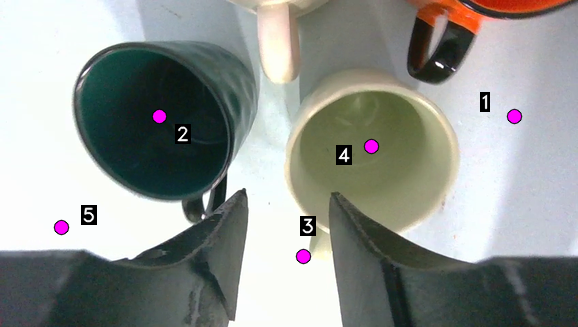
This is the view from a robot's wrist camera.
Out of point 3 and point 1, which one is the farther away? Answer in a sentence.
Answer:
Point 3 is deeper.
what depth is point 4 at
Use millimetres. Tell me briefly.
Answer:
232 millimeters from the camera.
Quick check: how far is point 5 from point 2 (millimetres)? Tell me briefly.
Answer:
Just about 194 millimeters.
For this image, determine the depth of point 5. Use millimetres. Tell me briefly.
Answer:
Somewhere near 307 millimeters.
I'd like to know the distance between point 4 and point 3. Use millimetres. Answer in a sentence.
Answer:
My estimate is 131 millimeters.
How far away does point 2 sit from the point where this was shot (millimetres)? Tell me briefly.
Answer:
Maybe 225 millimeters.
